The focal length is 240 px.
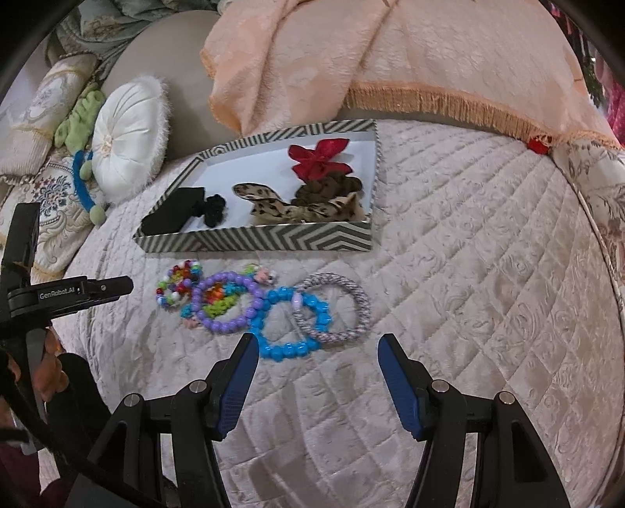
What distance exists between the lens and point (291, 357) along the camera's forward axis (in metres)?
0.16

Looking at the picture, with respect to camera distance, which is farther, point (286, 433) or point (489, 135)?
point (489, 135)

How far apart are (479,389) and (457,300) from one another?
0.07m

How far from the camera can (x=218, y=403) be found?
0.07 meters

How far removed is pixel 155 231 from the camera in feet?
0.86

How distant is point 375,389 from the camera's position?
139mm

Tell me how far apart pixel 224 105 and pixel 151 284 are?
0.40 metres

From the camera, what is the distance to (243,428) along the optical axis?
0.14m

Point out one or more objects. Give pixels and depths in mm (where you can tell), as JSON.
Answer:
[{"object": "green-and-blue plush toy", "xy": [80, 129]}, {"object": "striped tray", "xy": [250, 240], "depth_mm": 221}, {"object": "round white cushion", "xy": [127, 139]}, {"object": "red bow", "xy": [320, 158], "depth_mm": 265}, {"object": "peach fringed blanket", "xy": [391, 59]}]

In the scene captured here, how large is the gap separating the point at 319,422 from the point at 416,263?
14.0 centimetres

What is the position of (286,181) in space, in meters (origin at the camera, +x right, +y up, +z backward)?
(-0.036, 0.125, -0.295)

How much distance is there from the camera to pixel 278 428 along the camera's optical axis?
0.14m

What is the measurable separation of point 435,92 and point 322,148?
24.3cm

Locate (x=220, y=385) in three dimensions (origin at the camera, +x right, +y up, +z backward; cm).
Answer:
(-3.4, -3.9, -7.7)

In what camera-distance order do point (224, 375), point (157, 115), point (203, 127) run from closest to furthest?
point (224, 375)
point (157, 115)
point (203, 127)

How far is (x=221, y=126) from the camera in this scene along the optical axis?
1.617ft

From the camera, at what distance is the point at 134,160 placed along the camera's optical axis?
1.389ft

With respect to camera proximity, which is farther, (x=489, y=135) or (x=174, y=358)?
(x=489, y=135)
